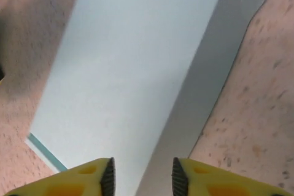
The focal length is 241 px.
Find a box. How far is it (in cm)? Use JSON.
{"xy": [139, 66], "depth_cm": 13.1}
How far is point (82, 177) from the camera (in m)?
0.074
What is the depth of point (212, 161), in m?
0.144
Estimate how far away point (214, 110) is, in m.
0.148
